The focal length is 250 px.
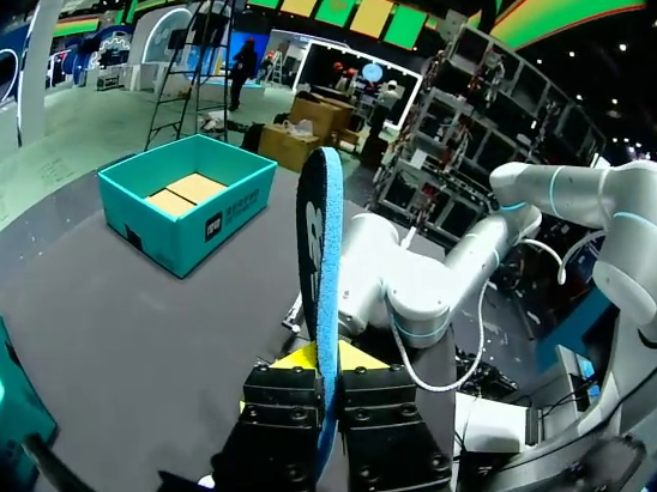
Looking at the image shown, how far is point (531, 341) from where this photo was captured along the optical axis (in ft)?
5.79

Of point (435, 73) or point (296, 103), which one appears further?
point (296, 103)

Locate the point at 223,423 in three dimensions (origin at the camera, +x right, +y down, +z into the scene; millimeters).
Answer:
(-155, 254, 277)

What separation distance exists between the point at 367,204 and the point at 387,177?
0.48 metres

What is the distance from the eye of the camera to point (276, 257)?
584 mm

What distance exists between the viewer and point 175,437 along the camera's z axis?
0.748 ft

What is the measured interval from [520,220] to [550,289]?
12.823 feet

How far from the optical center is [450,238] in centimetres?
230.5

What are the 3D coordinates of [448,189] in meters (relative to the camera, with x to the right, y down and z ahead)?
(1.064, -0.507, 2.039)

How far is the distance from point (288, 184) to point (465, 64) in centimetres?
184.1

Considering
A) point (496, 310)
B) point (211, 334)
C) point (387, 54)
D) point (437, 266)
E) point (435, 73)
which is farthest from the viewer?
point (387, 54)

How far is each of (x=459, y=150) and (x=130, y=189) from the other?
2.20m

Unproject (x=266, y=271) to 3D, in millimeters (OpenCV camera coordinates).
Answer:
(-135, 55, 544)

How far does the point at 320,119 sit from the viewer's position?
2734 mm

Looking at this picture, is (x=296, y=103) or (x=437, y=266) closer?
(x=437, y=266)

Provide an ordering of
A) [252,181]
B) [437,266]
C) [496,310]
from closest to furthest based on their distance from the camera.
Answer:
[437,266] < [252,181] < [496,310]

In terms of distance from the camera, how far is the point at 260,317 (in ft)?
1.47

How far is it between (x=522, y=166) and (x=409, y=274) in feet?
1.21

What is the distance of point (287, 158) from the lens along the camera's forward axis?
272.3 centimetres

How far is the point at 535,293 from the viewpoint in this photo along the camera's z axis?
8.473 feet

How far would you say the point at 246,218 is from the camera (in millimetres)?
628

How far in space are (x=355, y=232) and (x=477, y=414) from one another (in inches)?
29.88

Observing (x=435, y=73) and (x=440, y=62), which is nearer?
(x=440, y=62)
